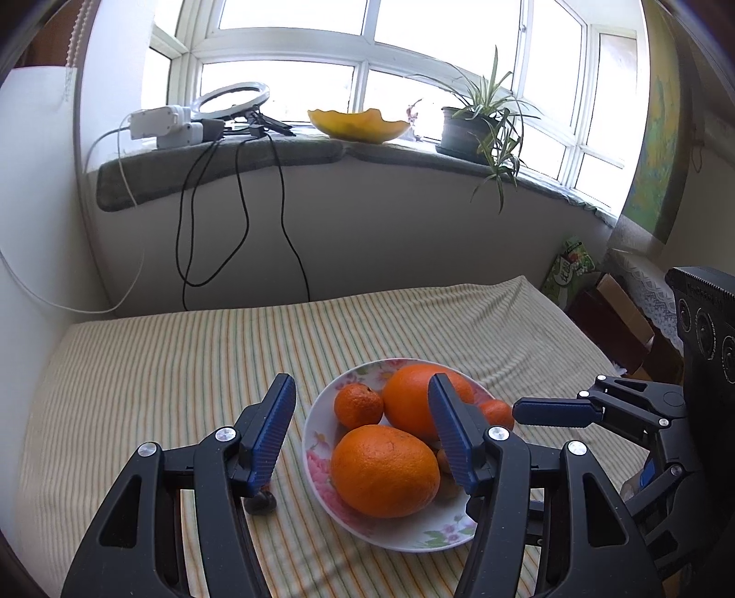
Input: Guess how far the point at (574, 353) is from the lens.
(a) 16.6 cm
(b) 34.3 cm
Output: (b) 34.3 cm
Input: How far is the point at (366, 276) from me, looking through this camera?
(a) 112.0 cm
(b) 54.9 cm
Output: (b) 54.9 cm
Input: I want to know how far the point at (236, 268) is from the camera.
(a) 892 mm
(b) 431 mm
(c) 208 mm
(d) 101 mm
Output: (b) 431 mm
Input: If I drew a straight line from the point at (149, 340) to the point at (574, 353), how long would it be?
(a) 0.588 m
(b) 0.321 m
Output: (a) 0.588 m
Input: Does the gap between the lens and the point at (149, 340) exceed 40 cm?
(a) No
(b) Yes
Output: (a) No
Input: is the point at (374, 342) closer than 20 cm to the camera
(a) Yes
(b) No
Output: (b) No
